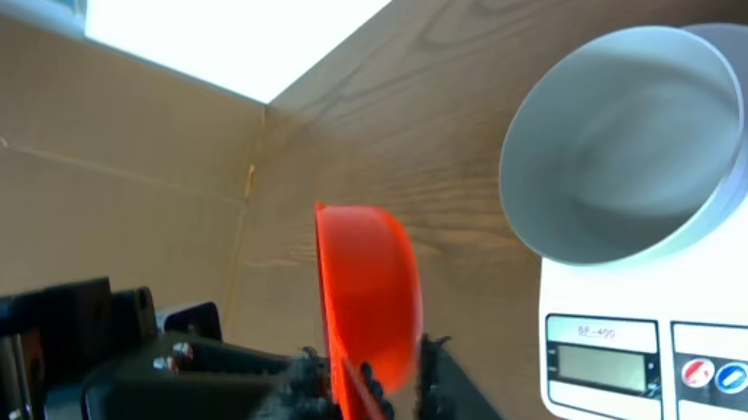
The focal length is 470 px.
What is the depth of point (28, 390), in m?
0.12
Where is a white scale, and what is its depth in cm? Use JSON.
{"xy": [683, 333], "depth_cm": 23.4}
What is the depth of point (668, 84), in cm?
24.0
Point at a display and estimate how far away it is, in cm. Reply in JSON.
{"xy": [599, 365], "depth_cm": 26.8}
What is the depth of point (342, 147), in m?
0.65
